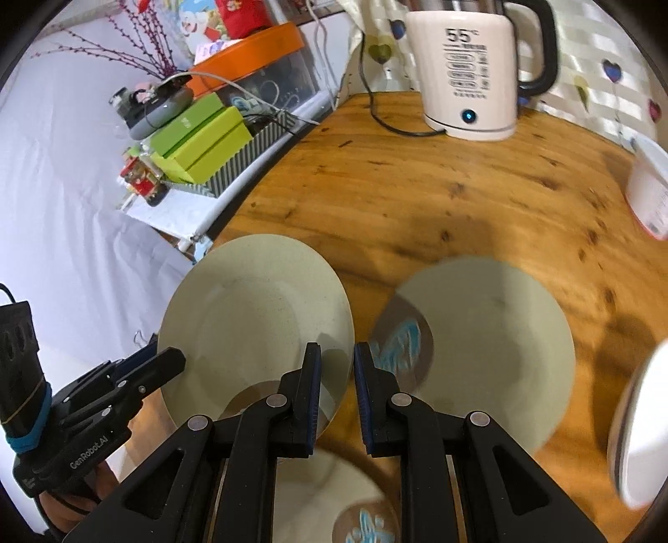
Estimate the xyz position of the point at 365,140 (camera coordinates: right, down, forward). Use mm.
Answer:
(46, -205, 324)

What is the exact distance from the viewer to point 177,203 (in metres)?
0.457

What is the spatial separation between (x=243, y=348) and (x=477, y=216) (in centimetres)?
22.5

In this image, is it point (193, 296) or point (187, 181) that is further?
point (187, 181)

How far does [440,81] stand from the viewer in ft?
0.712

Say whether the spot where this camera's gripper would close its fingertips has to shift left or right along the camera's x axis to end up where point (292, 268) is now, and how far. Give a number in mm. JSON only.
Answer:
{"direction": "left", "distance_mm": 26}

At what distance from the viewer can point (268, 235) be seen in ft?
0.536

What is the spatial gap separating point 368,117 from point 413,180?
0.648ft

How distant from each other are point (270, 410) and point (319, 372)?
0.032 meters

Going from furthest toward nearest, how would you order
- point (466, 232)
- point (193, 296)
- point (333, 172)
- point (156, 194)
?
point (156, 194) → point (333, 172) → point (466, 232) → point (193, 296)

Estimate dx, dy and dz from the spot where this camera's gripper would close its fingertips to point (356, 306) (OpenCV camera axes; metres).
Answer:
(0.018, -0.018, 0.078)

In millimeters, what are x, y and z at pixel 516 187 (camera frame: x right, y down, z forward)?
(194, -101, 207)

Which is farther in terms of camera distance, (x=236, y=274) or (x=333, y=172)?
(x=333, y=172)

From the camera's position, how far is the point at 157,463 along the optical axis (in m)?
0.044

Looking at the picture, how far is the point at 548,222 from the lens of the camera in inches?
6.99

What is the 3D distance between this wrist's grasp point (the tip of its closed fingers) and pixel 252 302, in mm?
68

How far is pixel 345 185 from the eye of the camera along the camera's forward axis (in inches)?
11.21

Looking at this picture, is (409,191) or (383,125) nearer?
(409,191)

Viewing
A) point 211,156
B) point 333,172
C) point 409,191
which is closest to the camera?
point 409,191

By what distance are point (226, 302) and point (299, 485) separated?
146 mm

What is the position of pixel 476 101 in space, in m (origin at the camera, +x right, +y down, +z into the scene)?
(0.170, -0.216, 0.212)

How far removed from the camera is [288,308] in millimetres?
152

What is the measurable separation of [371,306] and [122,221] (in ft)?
3.437

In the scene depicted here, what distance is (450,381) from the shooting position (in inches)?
5.82

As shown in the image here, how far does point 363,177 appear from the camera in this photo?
28.2cm

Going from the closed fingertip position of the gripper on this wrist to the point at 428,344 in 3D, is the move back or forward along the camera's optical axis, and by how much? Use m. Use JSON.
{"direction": "forward", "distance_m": 0.034}

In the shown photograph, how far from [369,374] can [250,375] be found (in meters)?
0.087
